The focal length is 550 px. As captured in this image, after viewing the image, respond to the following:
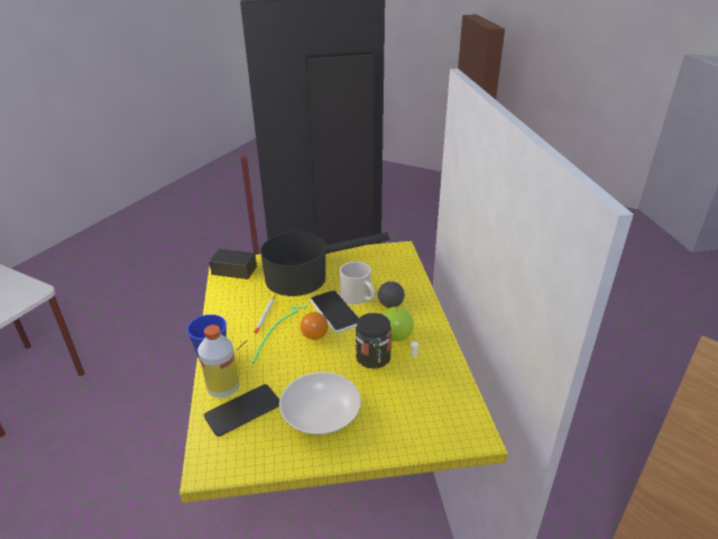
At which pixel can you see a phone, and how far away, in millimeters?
(241, 410), 1092 millimeters

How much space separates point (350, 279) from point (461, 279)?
30.9 centimetres

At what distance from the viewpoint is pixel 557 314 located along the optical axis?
3.124 feet

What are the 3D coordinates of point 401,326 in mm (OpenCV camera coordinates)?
(93, 126, 1230)

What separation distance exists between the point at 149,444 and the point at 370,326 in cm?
137.1

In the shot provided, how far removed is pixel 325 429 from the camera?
1056 millimetres

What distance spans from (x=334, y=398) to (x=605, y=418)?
4.979 feet

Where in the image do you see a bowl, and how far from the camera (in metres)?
(320, 403), 1.112 metres

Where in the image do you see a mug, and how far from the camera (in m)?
[356,286], 1.361 m

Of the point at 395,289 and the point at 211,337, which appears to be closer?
the point at 211,337

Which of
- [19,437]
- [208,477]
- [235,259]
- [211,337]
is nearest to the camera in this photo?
[208,477]

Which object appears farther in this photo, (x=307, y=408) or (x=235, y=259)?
(x=235, y=259)

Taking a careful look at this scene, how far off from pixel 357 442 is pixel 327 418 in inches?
3.20

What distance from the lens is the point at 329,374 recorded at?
113.8 cm

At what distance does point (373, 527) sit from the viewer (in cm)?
182.5

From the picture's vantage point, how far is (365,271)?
4.632ft

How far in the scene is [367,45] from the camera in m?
2.173

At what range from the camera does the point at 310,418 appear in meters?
1.081

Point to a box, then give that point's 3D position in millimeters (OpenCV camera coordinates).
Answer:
(233, 264), at (-333, -13, 1466)

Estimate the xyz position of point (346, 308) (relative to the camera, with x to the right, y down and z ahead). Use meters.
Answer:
(-0.032, 0.096, 1.364)

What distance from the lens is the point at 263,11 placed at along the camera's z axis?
80.62 inches
